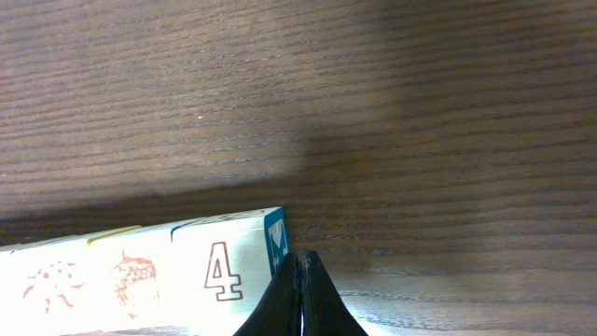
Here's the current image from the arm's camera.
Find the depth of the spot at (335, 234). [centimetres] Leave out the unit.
11.7
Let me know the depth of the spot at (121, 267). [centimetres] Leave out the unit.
9.7
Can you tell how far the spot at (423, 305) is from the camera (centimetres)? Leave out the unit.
11.1
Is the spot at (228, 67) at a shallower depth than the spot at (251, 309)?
no
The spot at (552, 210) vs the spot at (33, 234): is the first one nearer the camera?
yes
